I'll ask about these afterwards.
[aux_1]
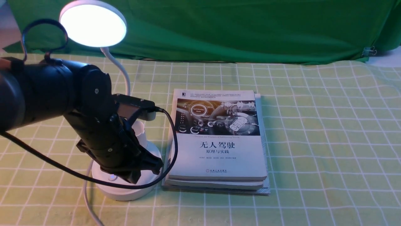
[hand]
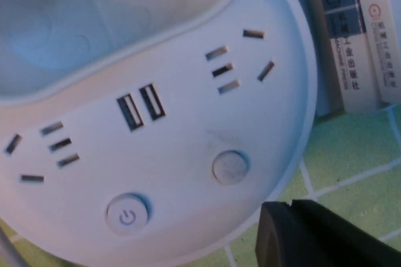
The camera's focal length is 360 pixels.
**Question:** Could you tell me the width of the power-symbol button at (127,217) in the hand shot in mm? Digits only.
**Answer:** 16

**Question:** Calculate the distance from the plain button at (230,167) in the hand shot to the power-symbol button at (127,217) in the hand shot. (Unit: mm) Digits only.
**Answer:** 44

